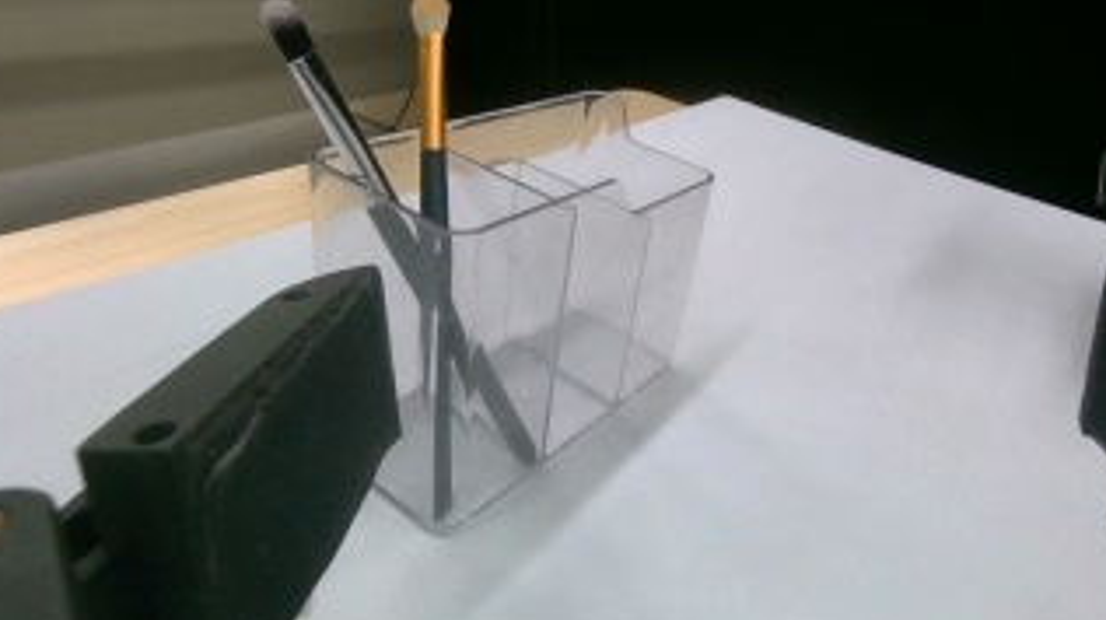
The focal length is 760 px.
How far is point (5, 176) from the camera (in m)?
1.28
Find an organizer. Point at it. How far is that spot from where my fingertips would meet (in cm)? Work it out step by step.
Where the fingertips would meet: pixel (731, 292), depth ≈ 11.2 cm
Organizer: pixel (533, 292), depth ≈ 20.6 cm
Forward = object depth - fingertip depth = 20.6 - 11.2 = 9.4 cm
Right of the fingertips ≈ -4.5 cm
Down from the fingertips ≈ 0.6 cm
Straight-line distance = √(forward² + right² + down²) = √(9.4² + (-4.5)² + 0.6²) = 10.4 cm
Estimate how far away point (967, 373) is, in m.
0.35
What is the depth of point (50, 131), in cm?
120.7
